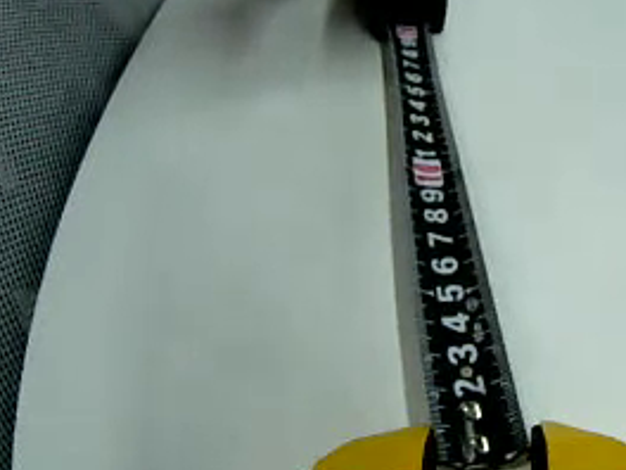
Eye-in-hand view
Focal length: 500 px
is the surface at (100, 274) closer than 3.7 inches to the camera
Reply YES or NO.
NO
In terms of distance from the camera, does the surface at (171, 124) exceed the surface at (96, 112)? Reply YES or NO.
NO
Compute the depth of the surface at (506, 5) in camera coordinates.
approximately 9.5 inches
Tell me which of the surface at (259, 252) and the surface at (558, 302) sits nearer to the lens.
the surface at (558, 302)
